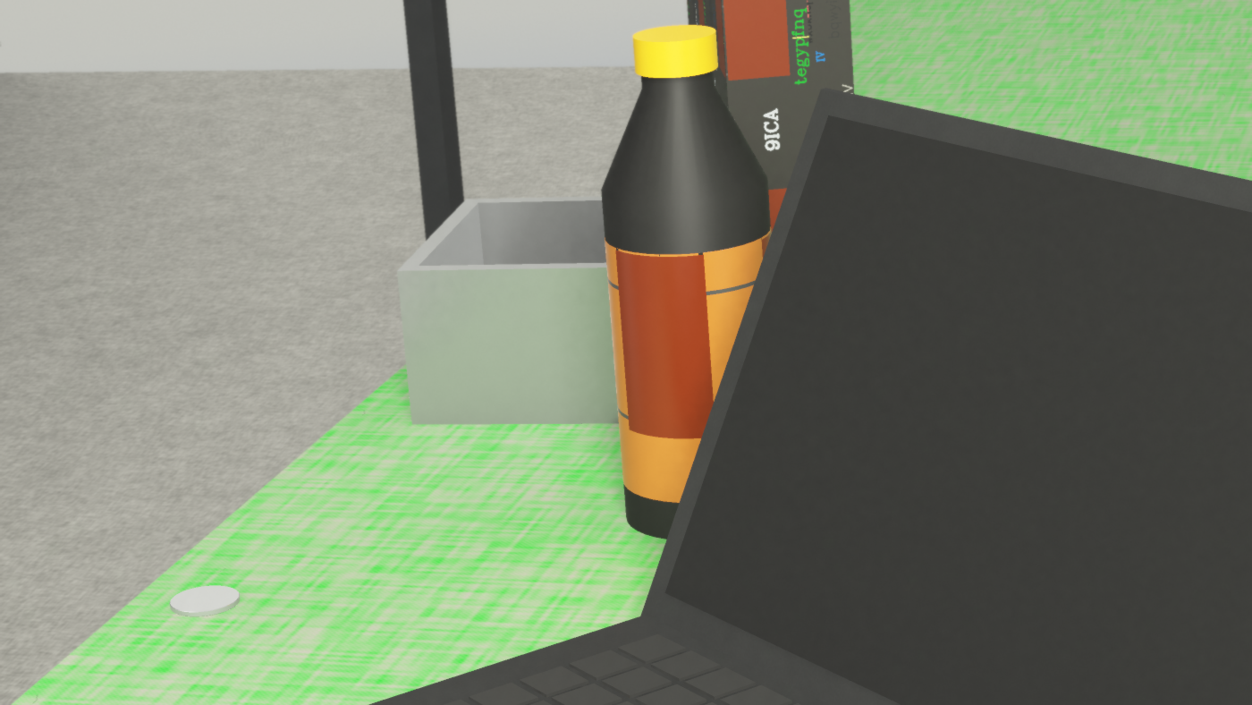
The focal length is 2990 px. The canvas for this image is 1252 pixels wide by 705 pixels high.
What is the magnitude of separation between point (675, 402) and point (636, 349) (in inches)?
0.94

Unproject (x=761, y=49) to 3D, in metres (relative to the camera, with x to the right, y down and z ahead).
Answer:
(0.061, -0.136, 1.341)

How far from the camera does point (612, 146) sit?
5.317 m

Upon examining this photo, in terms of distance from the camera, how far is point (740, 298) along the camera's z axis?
1.076 m

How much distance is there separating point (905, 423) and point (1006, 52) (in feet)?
3.277

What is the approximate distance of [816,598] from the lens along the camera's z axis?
93.7 centimetres

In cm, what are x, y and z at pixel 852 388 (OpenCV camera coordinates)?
(7.2, 1.2, 94.9)

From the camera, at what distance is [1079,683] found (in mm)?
842

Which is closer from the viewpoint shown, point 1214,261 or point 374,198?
point 1214,261

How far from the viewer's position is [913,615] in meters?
0.901

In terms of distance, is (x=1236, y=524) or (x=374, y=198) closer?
(x=1236, y=524)

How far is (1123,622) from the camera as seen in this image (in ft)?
2.742

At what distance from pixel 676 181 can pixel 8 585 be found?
2490 mm

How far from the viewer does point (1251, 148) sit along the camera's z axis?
160.4cm

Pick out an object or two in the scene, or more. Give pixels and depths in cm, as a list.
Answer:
- coin [205, 600]: 107.1 cm

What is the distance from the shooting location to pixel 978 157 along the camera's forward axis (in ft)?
3.053

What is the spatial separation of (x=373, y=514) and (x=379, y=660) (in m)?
0.146

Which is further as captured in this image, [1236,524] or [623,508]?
[623,508]
